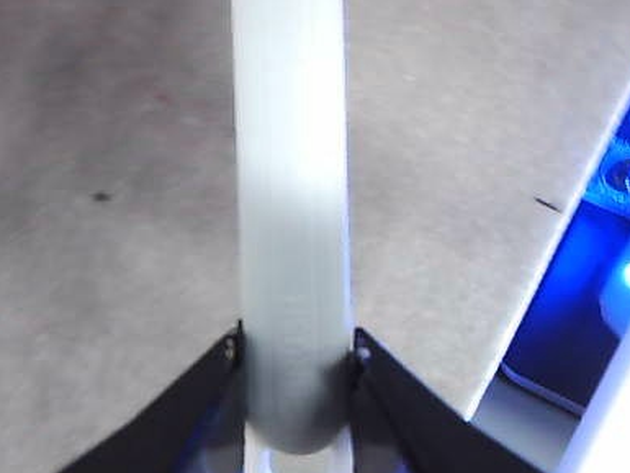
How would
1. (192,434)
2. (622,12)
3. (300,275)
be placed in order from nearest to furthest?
(192,434), (300,275), (622,12)

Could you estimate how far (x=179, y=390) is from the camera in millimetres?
106

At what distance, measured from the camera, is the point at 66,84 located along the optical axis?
0.271 meters

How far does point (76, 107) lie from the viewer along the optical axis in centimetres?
27.1

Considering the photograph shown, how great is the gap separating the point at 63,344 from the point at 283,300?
7.39 inches

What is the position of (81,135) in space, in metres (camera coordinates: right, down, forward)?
(-0.086, -0.038, 0.271)

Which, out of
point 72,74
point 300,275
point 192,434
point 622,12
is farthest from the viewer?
point 72,74

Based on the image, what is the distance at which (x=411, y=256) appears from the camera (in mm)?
260

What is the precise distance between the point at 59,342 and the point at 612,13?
0.744ft

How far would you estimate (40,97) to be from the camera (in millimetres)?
273

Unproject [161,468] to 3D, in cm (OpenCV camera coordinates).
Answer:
(-1.7, 2.6, 8.5)

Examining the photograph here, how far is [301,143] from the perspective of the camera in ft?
0.368

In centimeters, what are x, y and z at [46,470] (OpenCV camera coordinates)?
(-10.0, 8.7, 28.1)

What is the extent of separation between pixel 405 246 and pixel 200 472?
0.565 feet

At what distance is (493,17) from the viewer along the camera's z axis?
9.91 inches

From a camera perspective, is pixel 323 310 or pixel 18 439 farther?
pixel 18 439

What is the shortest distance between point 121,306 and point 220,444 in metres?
0.178

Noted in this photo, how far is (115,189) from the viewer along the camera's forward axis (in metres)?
0.271

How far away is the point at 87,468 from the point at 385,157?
0.188m

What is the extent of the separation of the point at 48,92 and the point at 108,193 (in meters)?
0.044

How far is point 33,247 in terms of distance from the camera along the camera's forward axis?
0.277 meters

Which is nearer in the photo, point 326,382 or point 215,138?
point 326,382

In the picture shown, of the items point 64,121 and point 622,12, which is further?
point 64,121
